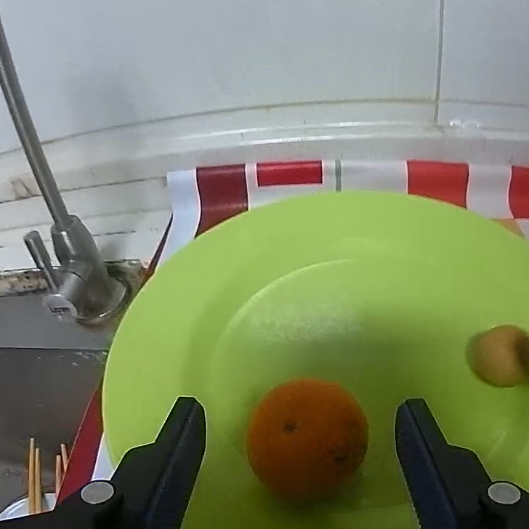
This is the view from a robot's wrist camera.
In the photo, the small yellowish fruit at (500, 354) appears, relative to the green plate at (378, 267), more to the right.
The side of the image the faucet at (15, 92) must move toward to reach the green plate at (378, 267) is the right.
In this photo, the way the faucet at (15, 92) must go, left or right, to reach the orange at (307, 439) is right.
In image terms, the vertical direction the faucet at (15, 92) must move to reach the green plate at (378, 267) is down.
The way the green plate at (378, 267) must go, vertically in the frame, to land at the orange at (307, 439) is down.
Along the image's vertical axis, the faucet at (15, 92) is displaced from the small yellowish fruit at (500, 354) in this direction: up.
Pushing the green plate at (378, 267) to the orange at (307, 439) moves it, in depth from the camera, closer
